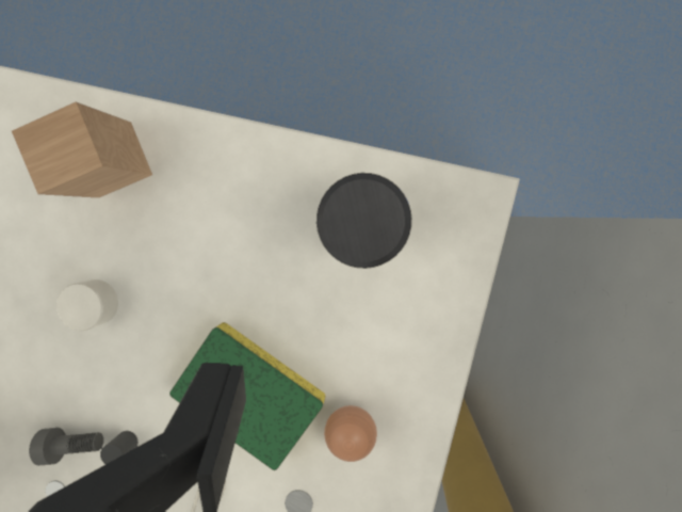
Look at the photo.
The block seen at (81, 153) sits 33.6 cm from the camera.
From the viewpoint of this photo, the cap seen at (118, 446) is 40.6 cm away.
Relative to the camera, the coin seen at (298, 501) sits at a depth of 42.0 cm.
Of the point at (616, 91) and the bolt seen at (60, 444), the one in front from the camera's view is the bolt seen at (60, 444).
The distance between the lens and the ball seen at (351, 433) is 37.1 cm.
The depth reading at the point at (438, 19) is 112.4 cm.
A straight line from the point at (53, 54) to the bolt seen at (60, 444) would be 114.1 cm long.
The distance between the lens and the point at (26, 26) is 121.1 cm.
